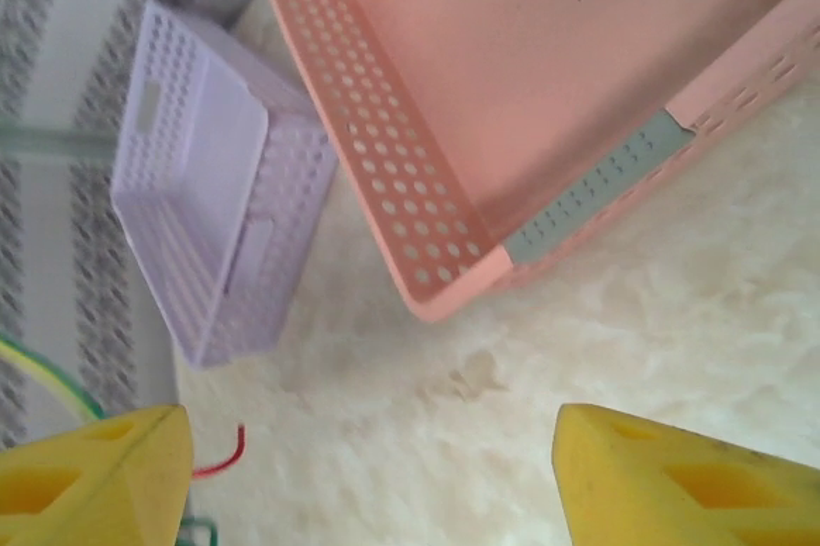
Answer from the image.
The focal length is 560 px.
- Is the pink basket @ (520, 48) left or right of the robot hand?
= right
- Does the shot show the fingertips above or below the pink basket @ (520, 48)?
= below
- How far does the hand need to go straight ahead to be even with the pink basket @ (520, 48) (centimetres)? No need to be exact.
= 26
